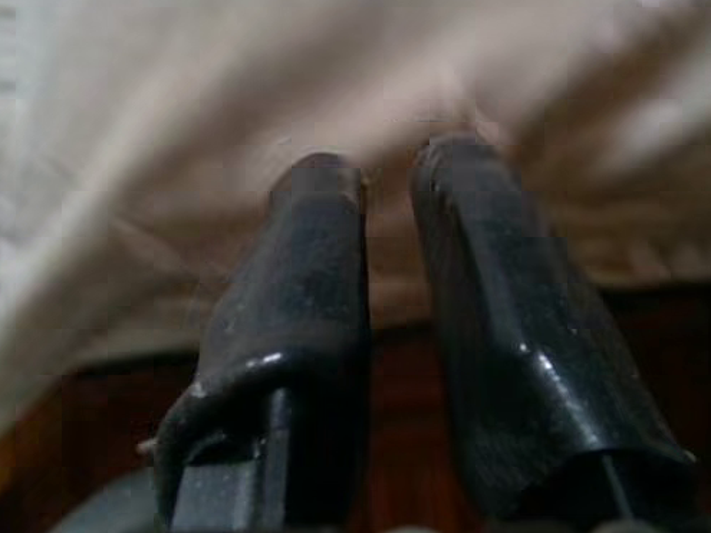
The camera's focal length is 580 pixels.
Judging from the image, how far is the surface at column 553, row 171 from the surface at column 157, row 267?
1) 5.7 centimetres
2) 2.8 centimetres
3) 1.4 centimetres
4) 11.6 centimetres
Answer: 4
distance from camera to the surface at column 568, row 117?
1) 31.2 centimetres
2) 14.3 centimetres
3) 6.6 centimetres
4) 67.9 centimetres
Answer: 2
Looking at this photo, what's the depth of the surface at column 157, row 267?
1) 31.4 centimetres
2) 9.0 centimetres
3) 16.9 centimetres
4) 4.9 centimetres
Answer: 3
